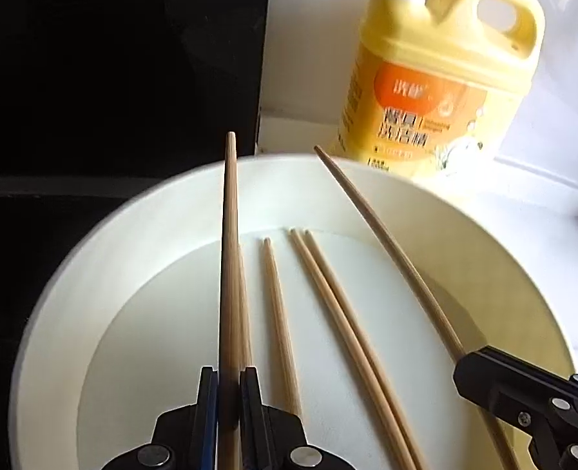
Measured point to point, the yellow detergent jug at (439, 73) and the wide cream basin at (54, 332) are 27.1 centimeters apart.
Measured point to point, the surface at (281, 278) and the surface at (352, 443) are 11.0 centimeters apart.
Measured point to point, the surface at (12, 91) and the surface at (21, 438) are 25.7 centimeters apart.
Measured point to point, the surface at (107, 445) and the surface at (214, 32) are 24.8 centimeters apart.
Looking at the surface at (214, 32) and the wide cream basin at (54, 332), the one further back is the surface at (214, 32).
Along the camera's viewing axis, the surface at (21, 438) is 10.8 centimeters out.
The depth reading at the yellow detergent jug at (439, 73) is 23.6 centimeters.
